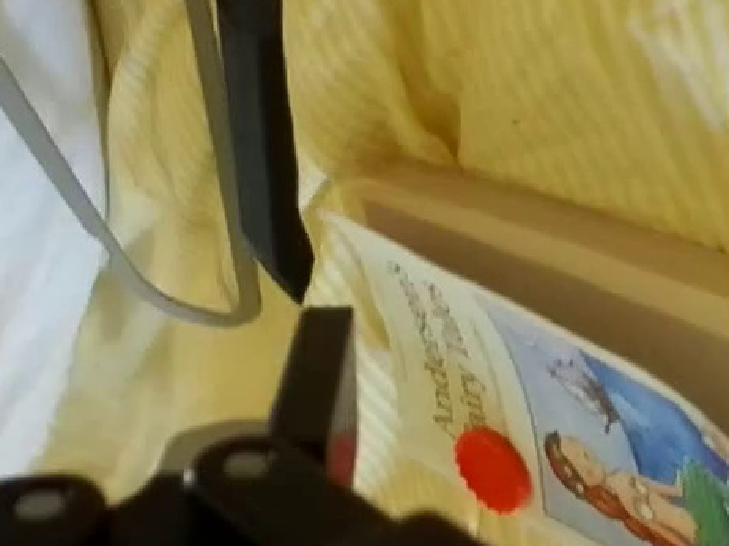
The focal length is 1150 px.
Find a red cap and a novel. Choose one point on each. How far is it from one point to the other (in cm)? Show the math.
Red cap: at (487, 460), depth ≈ 40.8 cm
Novel: at (662, 397), depth ≈ 31.0 cm
Difference across the image ≈ 5.9 cm
Depth difference = 40.8 - 31.0 = 9.8 cm
Total distance = √(difference across the image² + depth difference²) = √(5.9² + 9.8²) = 11.4 cm
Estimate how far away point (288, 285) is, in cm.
50.3
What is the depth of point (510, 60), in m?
0.33
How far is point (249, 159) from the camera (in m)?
0.48
